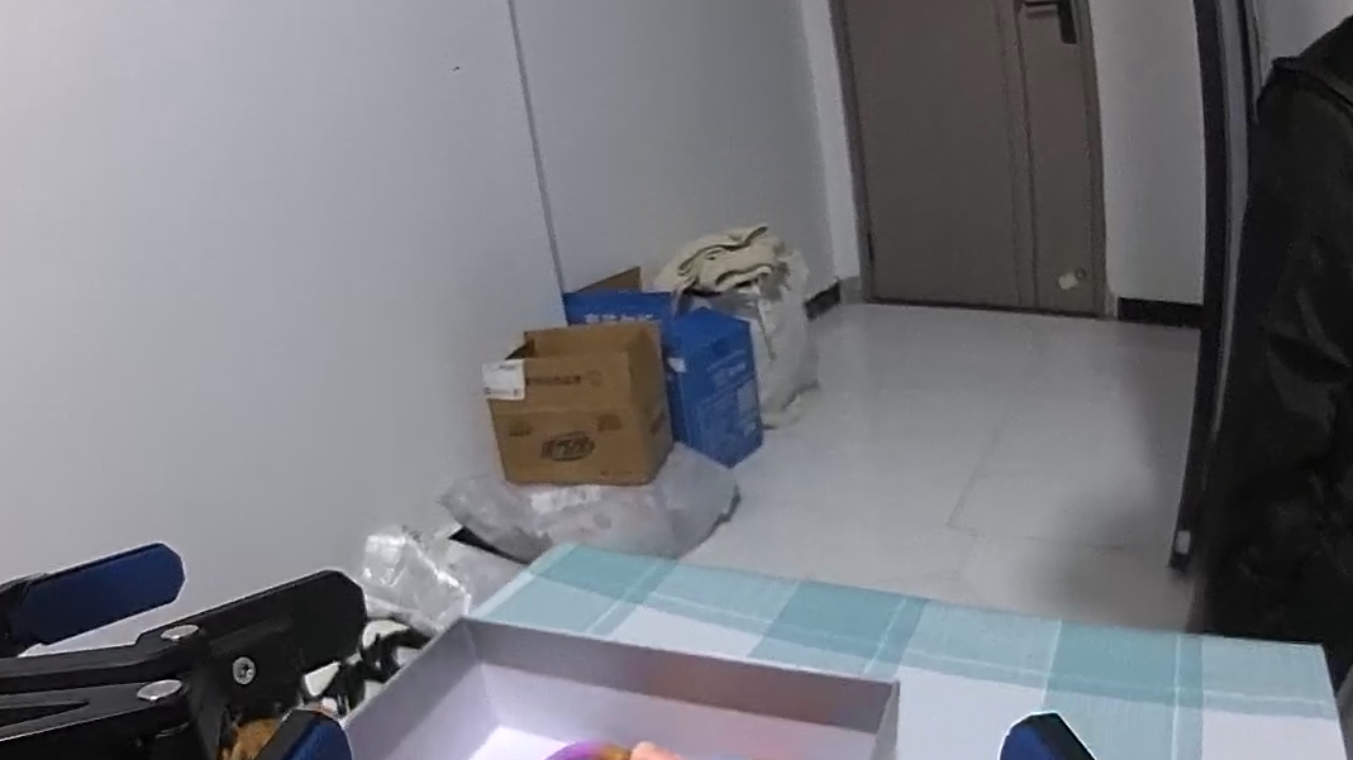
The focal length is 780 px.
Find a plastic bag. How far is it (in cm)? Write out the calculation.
Position in the image: (667, 517)
Edges: (473, 532), (739, 493)
Apparent span = √((739 − 473)² + (532 − 493)²) = 269 px
Physical span ≈ 45.4 cm
Distance from the camera = focal length × physical span ÷ apparent span = 780 × 45.4 ÷ 269 = 131.6 cm
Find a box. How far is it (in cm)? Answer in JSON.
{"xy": [456, 734], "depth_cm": 31.4}
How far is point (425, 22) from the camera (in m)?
1.071
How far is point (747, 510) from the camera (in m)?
1.403
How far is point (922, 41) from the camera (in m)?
2.088
